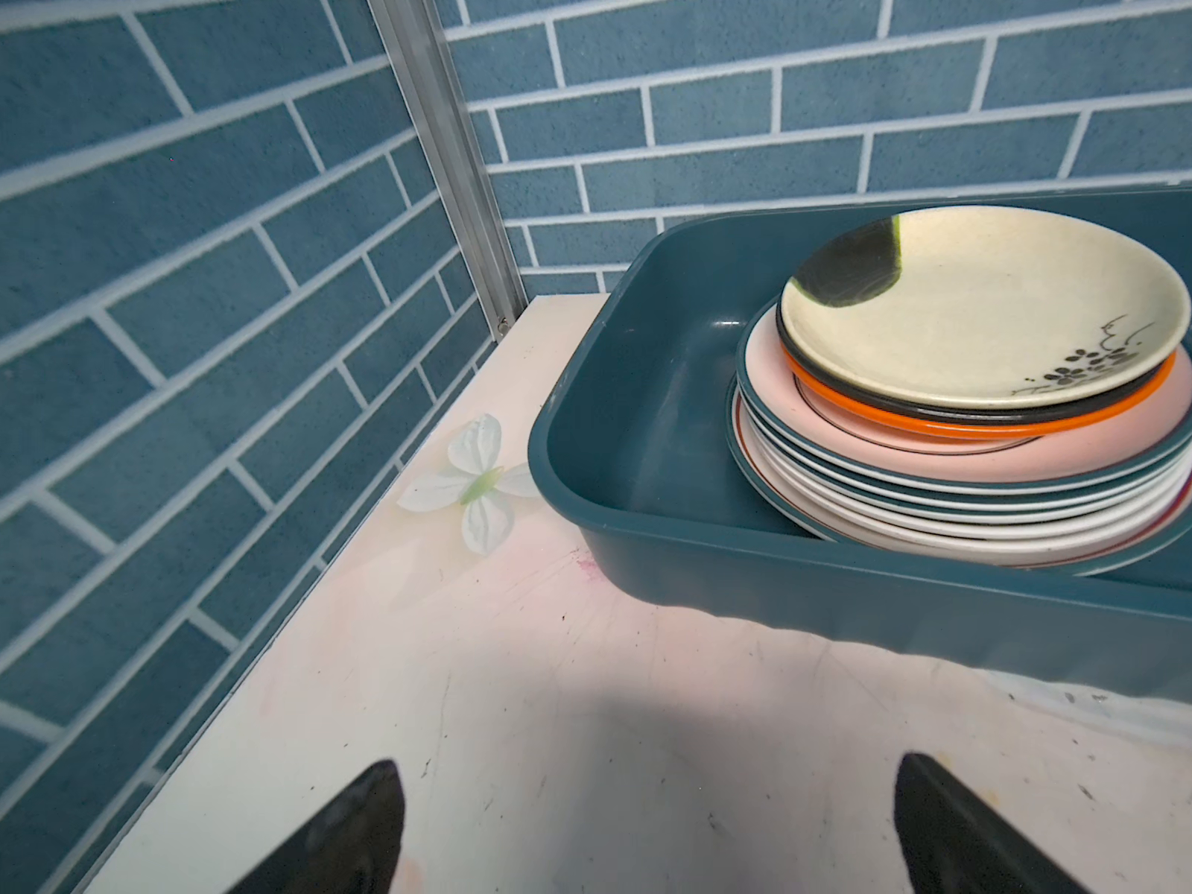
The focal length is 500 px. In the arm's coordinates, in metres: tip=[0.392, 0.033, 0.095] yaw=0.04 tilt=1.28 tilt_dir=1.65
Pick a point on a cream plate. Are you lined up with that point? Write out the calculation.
Cream plate: at (979, 310)
Going straight down, the gripper lands at: (676, 885)
Error right in the picture: about 0.159 m
Error up in the picture: about 0.193 m
Picture right, in the arm's axes = (cos(yaw), sin(yaw)) = (cos(0.04), sin(0.04)) = (0.999, 0.040)
Picture up, in the arm's axes = (-sin(yaw), cos(yaw)) = (-0.040, 0.999)
Move = error right * picture right + error up * picture up = 0.159 * (0.999, 0.040) + 0.193 * (-0.040, 0.999) = (0.151, 0.199) m
Goal = tip + move = (0.392, 0.033) + (0.151, 0.199) = (0.543, 0.232) m
Length of the move = sqrt(0.151^2 + 0.199^2) = 0.250 m
Lined up (within 0.02 m)? 0.250 >= 0.02, so no
